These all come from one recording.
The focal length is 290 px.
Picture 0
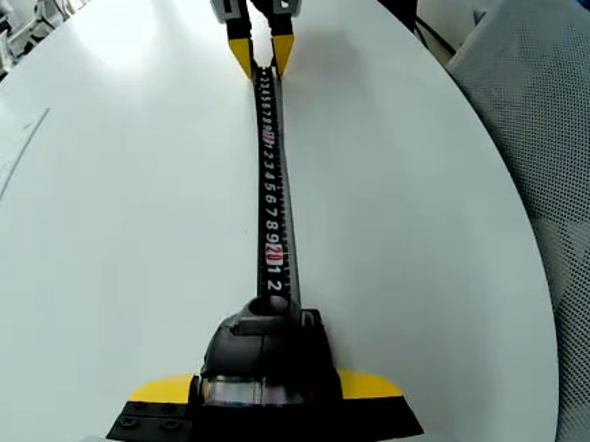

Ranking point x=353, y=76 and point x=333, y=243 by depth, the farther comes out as point x=353, y=76.
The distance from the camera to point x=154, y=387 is 0.083 m.
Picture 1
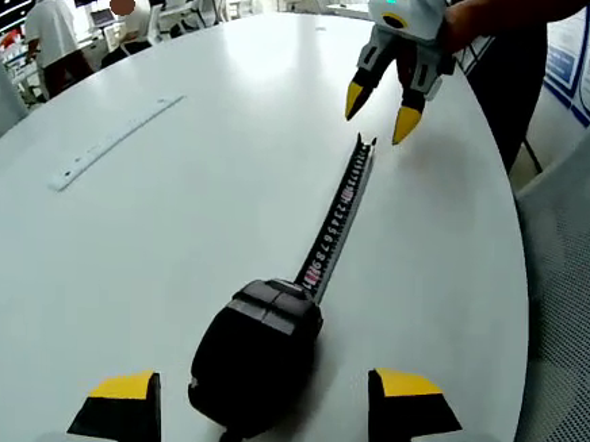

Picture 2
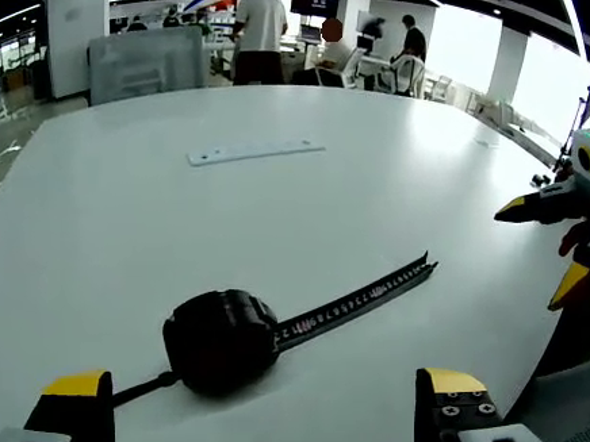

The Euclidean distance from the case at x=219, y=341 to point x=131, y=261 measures 0.194 m.
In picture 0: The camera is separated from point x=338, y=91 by 0.266 m.
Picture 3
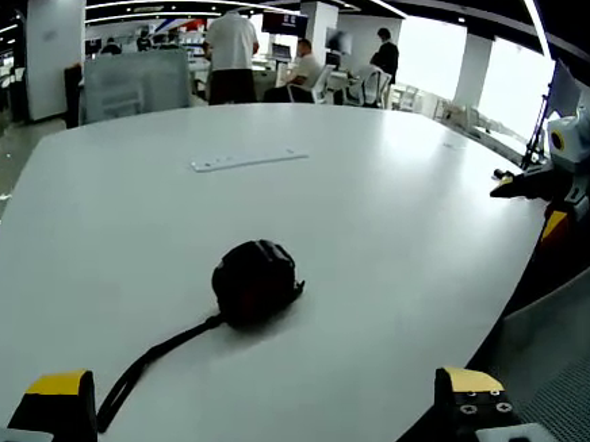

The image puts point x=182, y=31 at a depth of 5.223 m.
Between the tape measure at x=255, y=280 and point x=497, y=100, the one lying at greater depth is point x=497, y=100.
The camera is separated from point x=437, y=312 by 0.350 m.
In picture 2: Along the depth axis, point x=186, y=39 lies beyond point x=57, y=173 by 0.476 m.
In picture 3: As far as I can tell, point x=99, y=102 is 0.876 m from the camera.
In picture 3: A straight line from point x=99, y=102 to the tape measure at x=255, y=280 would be 1.084 m long.
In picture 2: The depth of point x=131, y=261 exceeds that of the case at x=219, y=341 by 0.128 m.
